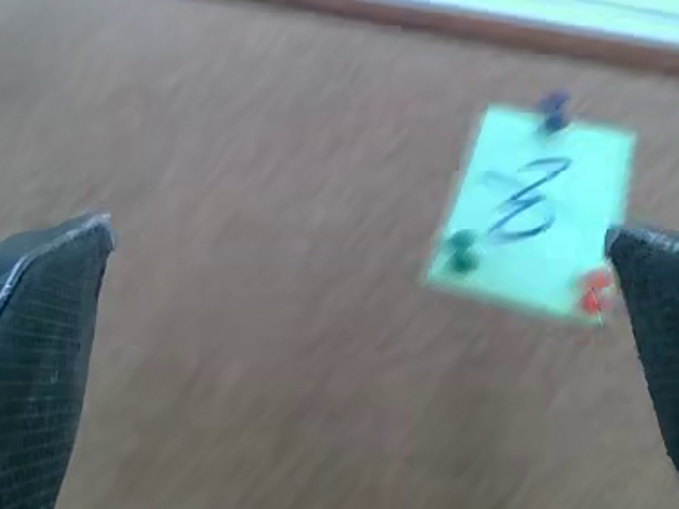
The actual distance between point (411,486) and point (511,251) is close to 8.3 cm.
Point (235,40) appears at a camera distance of 31.1 cm.
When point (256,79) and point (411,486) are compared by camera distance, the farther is point (256,79).
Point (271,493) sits 18.9 cm from the camera.
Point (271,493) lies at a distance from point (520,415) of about 6.8 cm.
